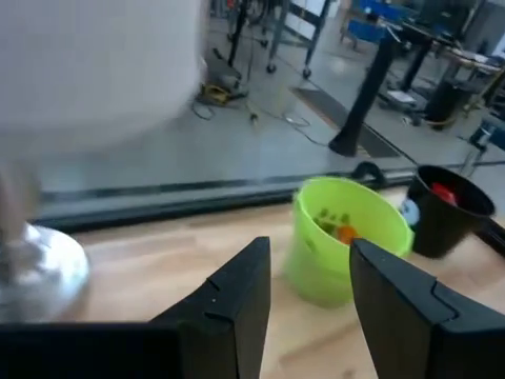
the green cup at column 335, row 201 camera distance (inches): 19.4
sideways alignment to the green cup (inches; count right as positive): 2.6
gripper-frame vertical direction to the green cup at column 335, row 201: down
